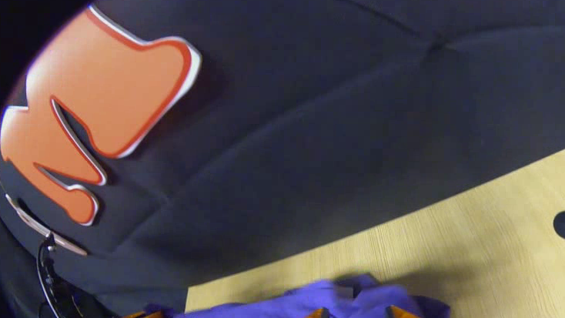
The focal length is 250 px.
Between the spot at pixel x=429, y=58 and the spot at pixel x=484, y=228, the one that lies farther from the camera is the spot at pixel x=484, y=228.
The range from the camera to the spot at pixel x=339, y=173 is 288 millimetres.
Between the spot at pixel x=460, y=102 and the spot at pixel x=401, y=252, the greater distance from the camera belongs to the spot at pixel x=401, y=252.
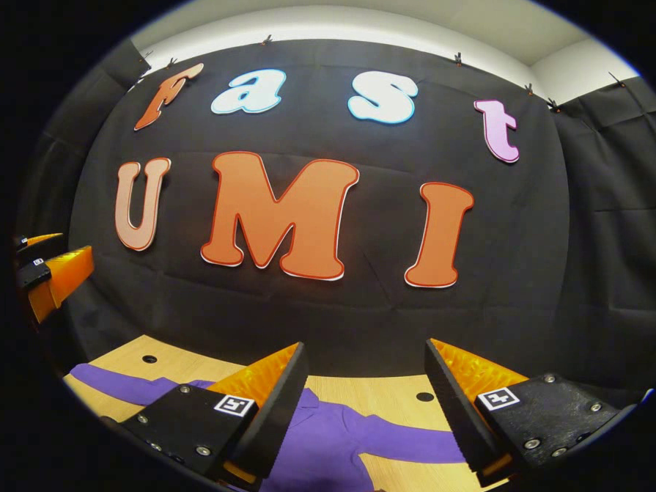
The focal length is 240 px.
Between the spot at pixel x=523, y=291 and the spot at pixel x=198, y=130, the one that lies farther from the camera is the spot at pixel x=523, y=291.
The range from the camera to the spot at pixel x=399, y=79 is 505 millimetres.
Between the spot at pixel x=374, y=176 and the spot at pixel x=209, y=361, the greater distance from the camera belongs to the spot at pixel x=209, y=361.
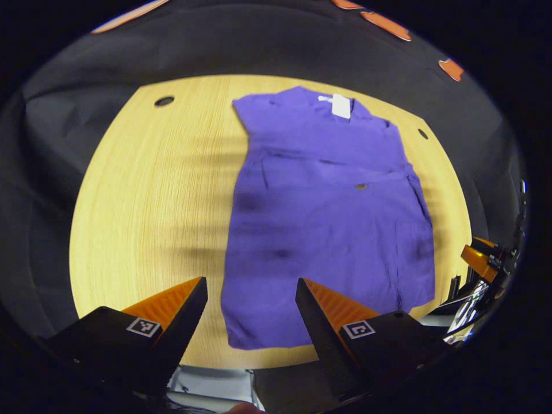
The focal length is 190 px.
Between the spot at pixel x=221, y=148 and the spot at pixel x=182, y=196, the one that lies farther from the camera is the spot at pixel x=221, y=148.
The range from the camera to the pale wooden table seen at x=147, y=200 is 251 millimetres.
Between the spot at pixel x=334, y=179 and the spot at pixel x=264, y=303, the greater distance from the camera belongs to the spot at pixel x=334, y=179.
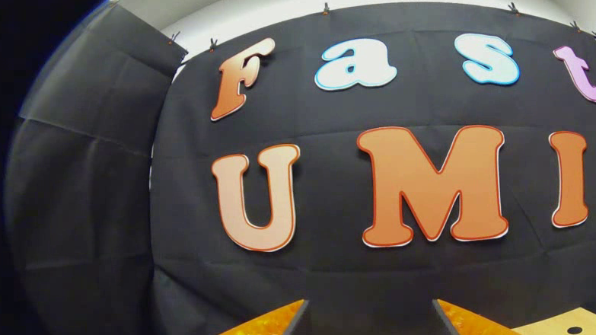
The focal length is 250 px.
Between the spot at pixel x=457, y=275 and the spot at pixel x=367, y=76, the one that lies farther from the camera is the spot at pixel x=367, y=76.
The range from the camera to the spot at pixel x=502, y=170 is 434 millimetres.
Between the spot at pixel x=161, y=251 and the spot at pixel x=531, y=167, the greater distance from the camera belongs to the spot at pixel x=161, y=251.
